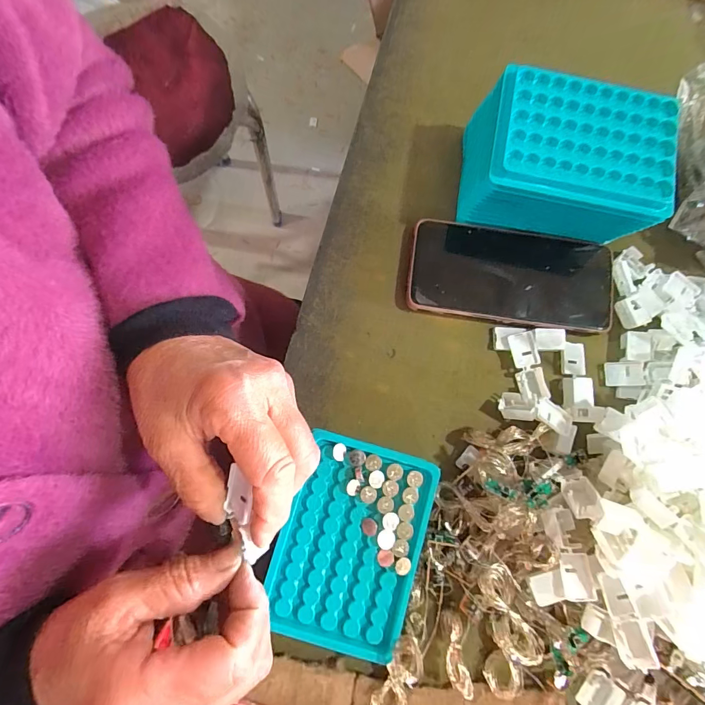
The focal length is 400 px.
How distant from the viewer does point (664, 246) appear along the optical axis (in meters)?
0.35

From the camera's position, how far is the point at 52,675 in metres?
0.17

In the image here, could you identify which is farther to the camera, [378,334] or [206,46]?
[206,46]

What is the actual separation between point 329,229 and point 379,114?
0.390ft

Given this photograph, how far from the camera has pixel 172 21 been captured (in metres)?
0.62

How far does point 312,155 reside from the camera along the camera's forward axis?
111.1cm

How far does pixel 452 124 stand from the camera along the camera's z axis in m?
0.36

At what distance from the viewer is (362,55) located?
0.95 metres

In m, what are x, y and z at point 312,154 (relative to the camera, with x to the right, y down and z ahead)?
(-0.111, -0.549, 1.111)

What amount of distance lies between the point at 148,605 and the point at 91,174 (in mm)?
237

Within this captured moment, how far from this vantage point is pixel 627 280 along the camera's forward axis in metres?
0.33

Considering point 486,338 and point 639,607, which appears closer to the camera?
point 639,607

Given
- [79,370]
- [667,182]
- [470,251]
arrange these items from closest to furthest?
[79,370] → [667,182] → [470,251]

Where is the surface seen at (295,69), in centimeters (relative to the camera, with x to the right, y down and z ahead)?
(-16.4, -81.7, 115.2)

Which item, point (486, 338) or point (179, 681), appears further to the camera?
point (486, 338)

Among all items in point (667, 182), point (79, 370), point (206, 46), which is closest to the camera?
point (79, 370)

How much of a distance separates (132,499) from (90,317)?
12.4 cm

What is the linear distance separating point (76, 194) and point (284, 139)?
41.02 inches

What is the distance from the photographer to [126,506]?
254 millimetres

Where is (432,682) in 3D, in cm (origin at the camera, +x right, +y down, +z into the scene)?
(5.7, 23.4, 28.3)

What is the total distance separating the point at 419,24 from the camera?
1.241 ft

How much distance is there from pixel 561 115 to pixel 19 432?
1.234ft

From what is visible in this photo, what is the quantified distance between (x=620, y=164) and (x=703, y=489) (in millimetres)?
222
